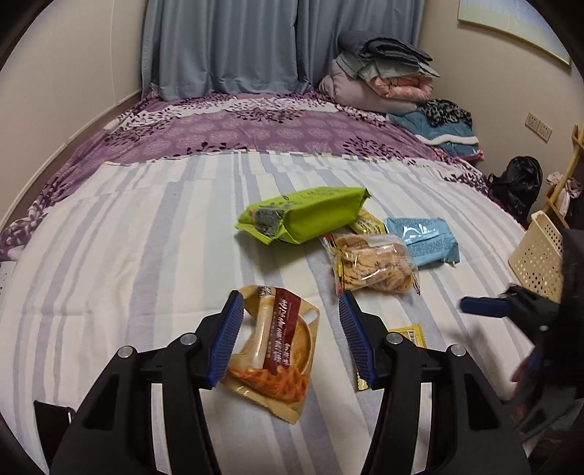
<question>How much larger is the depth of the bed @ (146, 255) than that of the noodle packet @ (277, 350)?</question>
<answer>8.3 centimeters</answer>
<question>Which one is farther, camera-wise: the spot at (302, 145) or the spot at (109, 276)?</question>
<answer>the spot at (302, 145)</answer>
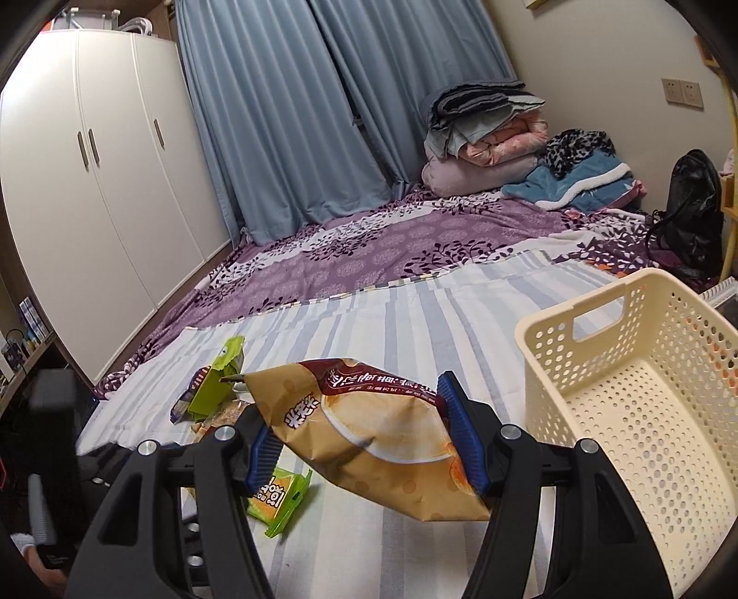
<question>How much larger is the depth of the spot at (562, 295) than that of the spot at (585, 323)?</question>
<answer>7.3 centimeters</answer>
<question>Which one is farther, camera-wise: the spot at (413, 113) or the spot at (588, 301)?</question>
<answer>the spot at (413, 113)</answer>
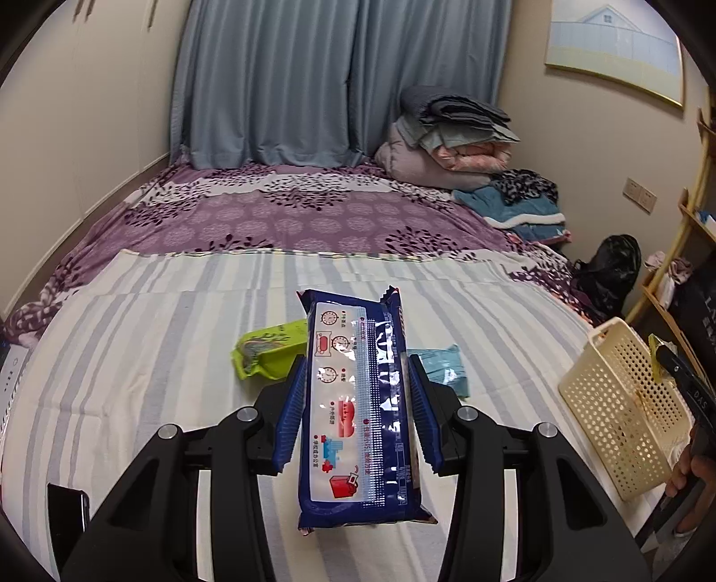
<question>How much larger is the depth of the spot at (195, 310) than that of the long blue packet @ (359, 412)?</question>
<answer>28.9 centimeters</answer>
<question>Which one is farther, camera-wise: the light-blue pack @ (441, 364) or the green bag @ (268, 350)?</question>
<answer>the light-blue pack</answer>
